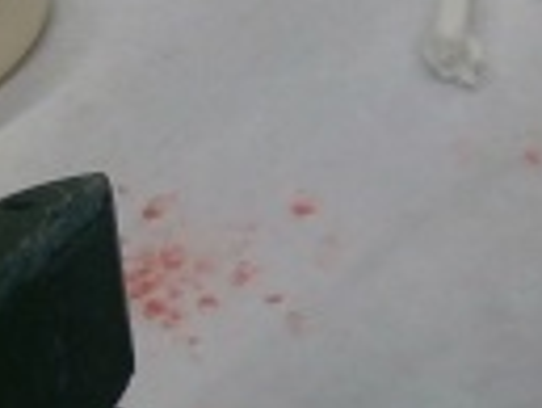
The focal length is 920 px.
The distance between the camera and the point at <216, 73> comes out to 21.6 centimeters.
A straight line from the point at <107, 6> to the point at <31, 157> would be 5.1 centimeters long.
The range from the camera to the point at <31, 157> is 21.6 centimeters.
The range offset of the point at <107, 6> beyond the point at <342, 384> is 9.3 centimeters.
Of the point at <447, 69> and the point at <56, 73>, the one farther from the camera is the point at <56, 73>.
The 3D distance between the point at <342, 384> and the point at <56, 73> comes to 11.9 centimeters.
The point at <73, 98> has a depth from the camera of 22.6 centimeters.
